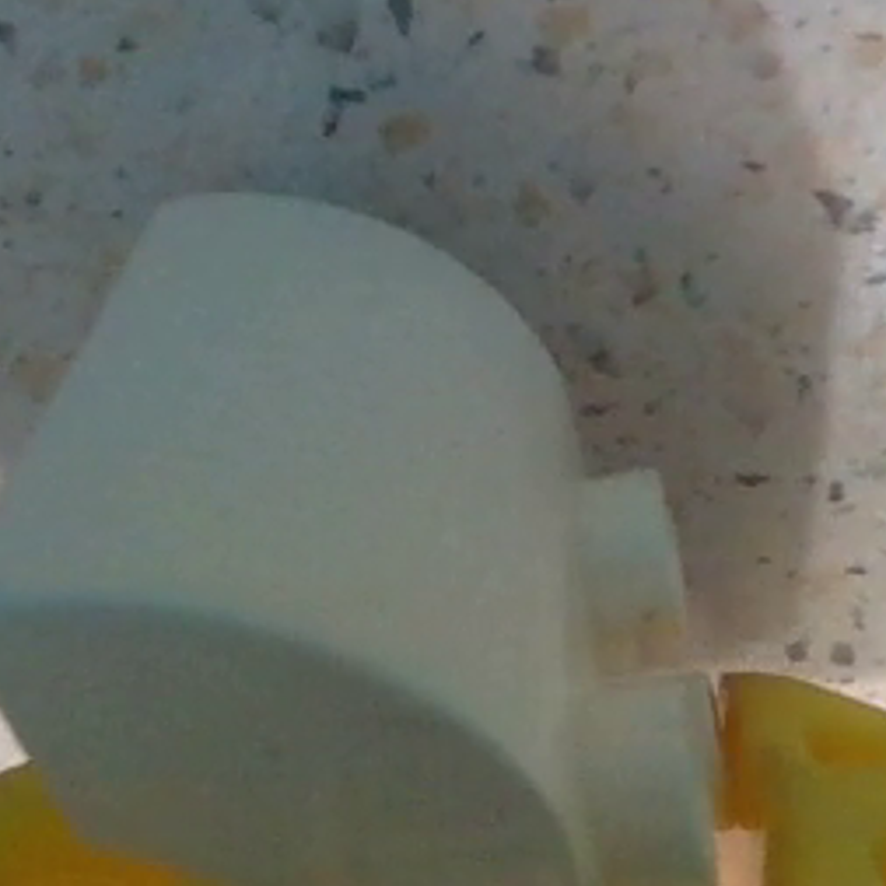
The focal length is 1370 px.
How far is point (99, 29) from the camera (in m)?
0.078
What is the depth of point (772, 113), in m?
0.081
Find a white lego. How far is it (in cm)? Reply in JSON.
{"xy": [313, 618], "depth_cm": 5.6}
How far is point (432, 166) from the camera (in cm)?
8.2
